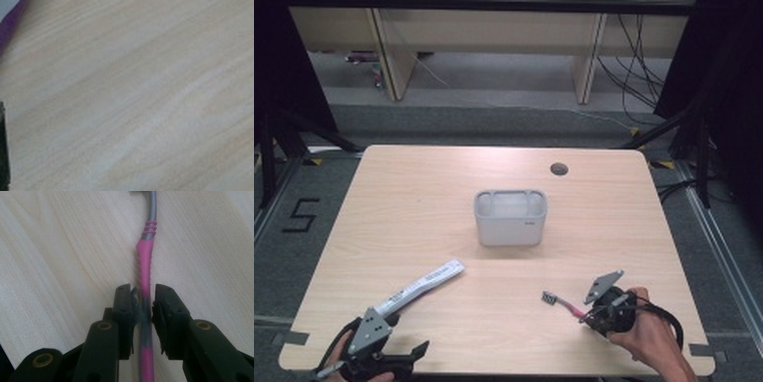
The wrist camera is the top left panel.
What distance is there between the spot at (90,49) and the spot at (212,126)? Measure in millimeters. roughly 64 millimeters
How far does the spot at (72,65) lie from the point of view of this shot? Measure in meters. I'd estimate 0.167 meters.
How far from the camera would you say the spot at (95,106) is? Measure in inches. Estimated at 6.1 inches.
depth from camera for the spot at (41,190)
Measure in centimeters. That's 13.5 centimeters.
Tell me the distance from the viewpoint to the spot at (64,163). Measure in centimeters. The camera is 14.1 centimeters from the spot at (64,163).
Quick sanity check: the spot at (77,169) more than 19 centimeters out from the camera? no
